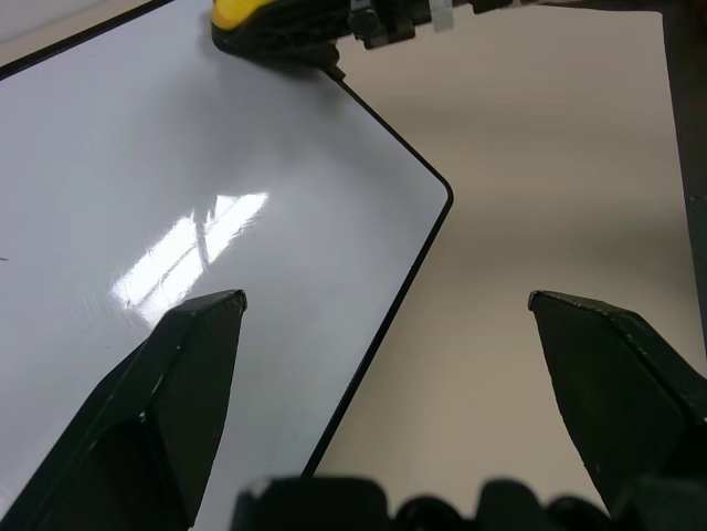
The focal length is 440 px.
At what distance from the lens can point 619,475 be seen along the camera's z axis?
0.234ft

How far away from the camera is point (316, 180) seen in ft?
0.753

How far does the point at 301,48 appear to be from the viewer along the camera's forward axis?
0.217 meters

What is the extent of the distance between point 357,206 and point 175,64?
11.4 cm

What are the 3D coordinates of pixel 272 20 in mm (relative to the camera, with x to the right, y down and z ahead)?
(-39, -118, 207)

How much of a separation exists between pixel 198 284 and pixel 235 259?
0.021 metres

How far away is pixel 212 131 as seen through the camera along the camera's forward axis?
0.206 m

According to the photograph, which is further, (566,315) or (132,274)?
(132,274)

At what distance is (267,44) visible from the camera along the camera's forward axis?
217 mm

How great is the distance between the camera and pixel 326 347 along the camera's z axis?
194 mm

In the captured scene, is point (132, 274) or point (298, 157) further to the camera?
point (298, 157)

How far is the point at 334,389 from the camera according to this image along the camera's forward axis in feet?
0.613

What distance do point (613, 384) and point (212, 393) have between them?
7.0 cm

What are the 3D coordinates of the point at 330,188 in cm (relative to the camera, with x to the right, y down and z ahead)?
(-1.2, -4.2, 23.3)

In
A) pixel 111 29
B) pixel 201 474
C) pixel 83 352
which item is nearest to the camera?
pixel 201 474

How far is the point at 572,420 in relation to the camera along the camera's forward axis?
0.085 m

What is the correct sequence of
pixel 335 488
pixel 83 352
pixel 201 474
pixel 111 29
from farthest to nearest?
pixel 111 29 → pixel 83 352 → pixel 201 474 → pixel 335 488

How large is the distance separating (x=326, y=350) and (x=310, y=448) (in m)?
0.041

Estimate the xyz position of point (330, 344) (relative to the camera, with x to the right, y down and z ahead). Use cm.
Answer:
(-1.0, 3.5, 19.5)

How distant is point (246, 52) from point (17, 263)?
0.151m

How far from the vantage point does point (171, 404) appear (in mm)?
64

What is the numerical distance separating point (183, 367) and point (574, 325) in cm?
7.2

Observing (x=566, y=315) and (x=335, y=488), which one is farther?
(x=566, y=315)
